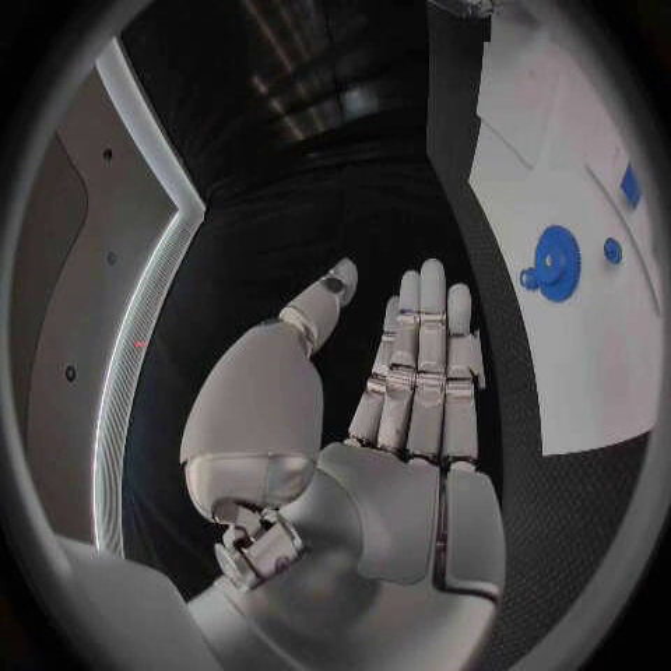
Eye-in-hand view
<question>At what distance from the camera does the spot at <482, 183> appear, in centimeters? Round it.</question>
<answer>Approximately 24 cm.</answer>
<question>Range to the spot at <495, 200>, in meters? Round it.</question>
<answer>About 0.21 m.</answer>
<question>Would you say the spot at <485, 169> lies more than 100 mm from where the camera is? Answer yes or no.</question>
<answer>yes</answer>
